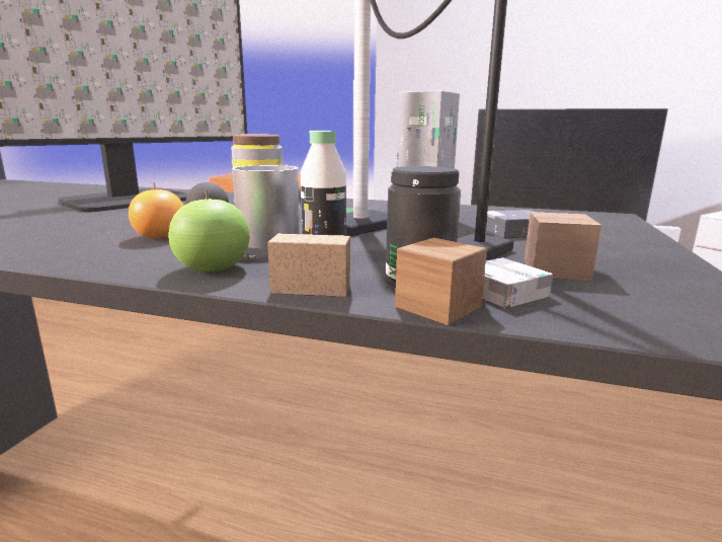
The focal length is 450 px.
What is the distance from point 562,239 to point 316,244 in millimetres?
258

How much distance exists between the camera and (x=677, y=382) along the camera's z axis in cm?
32.8

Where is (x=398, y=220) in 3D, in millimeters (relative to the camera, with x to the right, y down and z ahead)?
(36, -49, 437)

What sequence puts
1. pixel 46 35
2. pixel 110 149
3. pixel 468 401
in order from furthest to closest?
pixel 468 401 → pixel 110 149 → pixel 46 35

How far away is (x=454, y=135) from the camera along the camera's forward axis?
728 mm

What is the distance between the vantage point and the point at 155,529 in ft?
3.671

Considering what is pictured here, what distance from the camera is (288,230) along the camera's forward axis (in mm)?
594

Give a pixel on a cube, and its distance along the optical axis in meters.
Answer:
(439, 279), 0.362 meters

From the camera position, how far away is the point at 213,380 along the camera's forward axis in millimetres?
1761

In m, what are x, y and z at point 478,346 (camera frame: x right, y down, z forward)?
(0.094, 0.061, 0.363)

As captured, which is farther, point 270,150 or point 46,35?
point 46,35

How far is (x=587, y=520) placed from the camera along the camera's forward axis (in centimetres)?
116.9

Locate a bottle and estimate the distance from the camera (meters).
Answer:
(323, 187), 0.495 meters

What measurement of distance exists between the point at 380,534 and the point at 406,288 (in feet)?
3.161

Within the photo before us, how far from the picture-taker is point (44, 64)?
773 millimetres

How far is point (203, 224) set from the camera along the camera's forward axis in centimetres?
44.9

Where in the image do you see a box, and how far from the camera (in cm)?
(309, 264), 41.9 cm

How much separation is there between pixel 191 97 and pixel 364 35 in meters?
0.520

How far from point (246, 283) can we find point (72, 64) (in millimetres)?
661

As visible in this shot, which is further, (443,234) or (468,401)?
(468,401)

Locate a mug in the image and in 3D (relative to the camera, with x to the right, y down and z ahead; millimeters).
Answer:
(267,201), at (-119, -89, 568)
